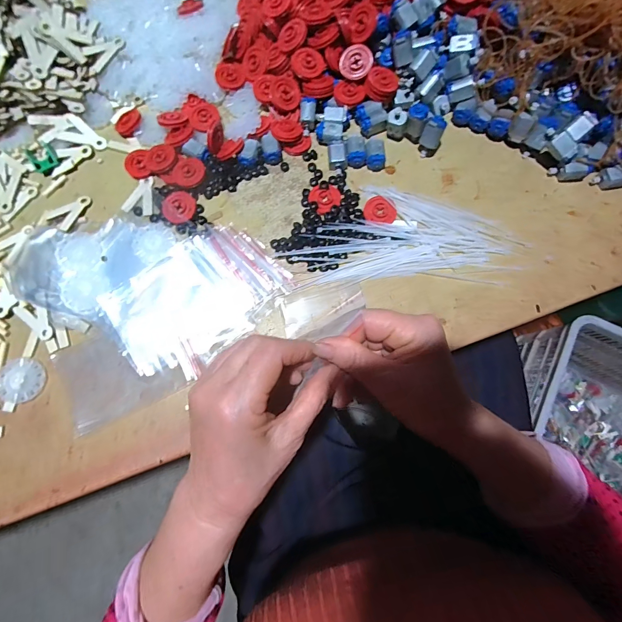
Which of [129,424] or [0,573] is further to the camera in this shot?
[0,573]

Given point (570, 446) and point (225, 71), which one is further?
point (570, 446)

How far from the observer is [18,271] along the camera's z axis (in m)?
0.31

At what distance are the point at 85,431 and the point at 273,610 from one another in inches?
8.26

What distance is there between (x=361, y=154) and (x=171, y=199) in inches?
7.76

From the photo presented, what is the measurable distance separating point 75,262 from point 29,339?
83mm

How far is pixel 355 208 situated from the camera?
1.098 ft

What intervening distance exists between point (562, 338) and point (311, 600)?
74.6 cm

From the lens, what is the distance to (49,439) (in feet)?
0.95

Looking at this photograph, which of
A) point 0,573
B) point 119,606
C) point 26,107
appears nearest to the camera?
point 119,606

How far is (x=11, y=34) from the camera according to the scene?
1.057 ft

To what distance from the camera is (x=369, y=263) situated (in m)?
0.32

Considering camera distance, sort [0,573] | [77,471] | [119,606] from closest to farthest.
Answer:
[119,606]
[77,471]
[0,573]

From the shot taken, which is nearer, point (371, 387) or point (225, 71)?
point (371, 387)

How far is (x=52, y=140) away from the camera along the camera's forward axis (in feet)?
1.11

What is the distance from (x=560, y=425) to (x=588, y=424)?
8.3 centimetres

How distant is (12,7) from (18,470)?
44.9 centimetres

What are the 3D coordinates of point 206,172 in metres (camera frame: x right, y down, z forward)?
(-0.107, -0.142, 0.335)

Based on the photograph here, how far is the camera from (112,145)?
0.35 m

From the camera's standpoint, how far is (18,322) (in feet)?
1.02

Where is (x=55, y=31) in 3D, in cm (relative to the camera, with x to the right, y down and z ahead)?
(-26.1, -28.7, 33.2)

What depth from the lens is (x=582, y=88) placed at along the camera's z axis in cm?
31.5

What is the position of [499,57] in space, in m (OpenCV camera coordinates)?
(0.195, -0.261, 0.339)
